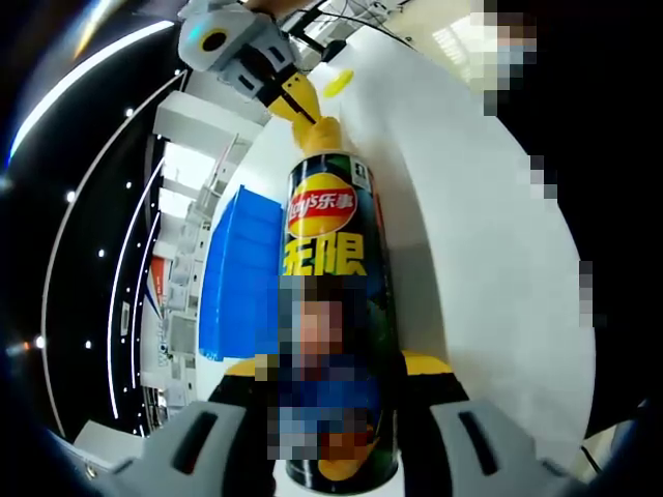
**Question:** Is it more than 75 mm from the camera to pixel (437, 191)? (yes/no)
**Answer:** Yes

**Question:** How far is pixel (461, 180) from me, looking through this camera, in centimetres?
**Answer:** 12.1 cm

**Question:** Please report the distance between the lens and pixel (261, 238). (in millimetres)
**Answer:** 268 mm

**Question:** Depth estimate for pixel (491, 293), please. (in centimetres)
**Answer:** 9.3 cm

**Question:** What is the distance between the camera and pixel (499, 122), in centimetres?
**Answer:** 10.1 cm

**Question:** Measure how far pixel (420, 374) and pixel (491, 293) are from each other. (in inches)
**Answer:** 2.2 in

